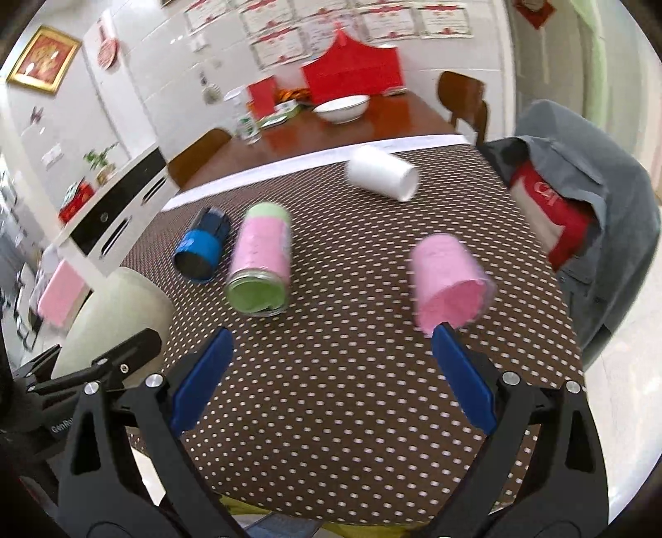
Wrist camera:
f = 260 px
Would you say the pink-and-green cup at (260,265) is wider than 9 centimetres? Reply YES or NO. NO
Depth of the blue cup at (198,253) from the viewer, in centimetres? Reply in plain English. The range from the camera to the blue cup at (198,253) is 30.7 centimetres.
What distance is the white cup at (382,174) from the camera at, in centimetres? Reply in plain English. The white cup at (382,174) is at a depth of 32.9 centimetres.
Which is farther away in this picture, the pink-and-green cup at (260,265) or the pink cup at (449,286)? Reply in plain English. Out of the pink-and-green cup at (260,265) and the pink cup at (449,286), the one further from the camera is the pink-and-green cup.
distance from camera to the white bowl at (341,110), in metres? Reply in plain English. The distance between the lens and the white bowl at (341,110) is 0.648 metres.
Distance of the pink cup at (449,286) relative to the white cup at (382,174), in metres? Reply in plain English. The pink cup at (449,286) lies at a distance from the white cup at (382,174) of about 0.207 metres.
